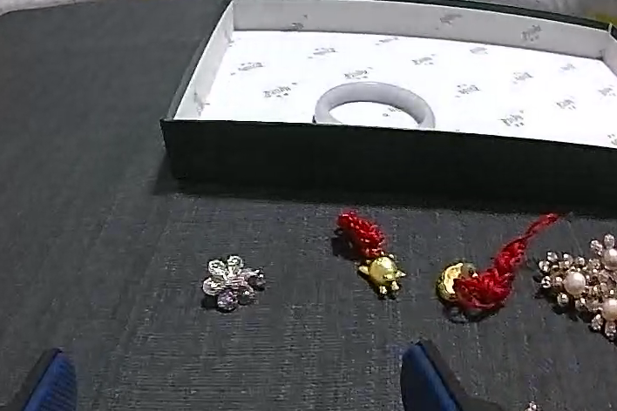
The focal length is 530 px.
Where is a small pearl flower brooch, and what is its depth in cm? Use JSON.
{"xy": [230, 286], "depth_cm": 20.0}
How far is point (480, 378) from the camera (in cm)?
16.9
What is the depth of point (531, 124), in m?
0.289
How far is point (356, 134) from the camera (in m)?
0.228
